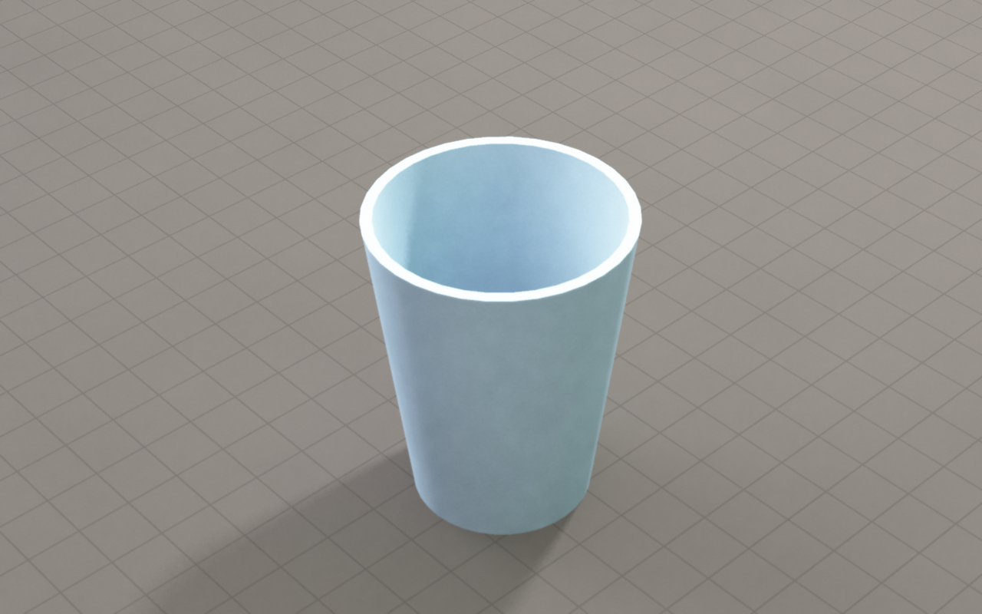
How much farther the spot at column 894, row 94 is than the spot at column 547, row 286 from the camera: 171 millimetres.
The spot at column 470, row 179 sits 521 millimetres from the camera.
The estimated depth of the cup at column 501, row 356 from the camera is 476 millimetres.
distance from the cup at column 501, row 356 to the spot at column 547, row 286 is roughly 65 millimetres
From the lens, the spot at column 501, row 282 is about 540 millimetres away.
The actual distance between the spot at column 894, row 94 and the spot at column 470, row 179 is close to 248 millimetres.
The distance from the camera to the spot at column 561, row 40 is 741 millimetres.
